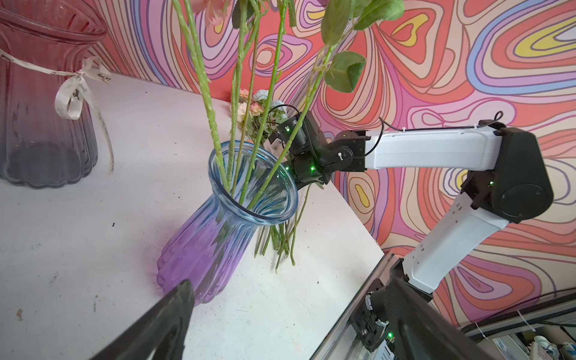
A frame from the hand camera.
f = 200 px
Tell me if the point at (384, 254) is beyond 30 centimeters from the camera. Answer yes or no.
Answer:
Yes
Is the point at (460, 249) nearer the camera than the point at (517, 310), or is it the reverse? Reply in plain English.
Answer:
Of the point at (460, 249) and the point at (517, 310), the shallower in depth is the point at (460, 249).
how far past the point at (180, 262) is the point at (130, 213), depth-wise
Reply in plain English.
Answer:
Along the optical axis, the point at (130, 213) is offset behind the point at (180, 262) by 7.6 centimeters.
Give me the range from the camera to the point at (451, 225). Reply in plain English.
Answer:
The point at (451, 225) appears at a camera distance of 35.5 centimeters.
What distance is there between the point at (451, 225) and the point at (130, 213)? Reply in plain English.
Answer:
The estimated distance from the point at (130, 213) to the point at (451, 225) is 54.1 centimeters.
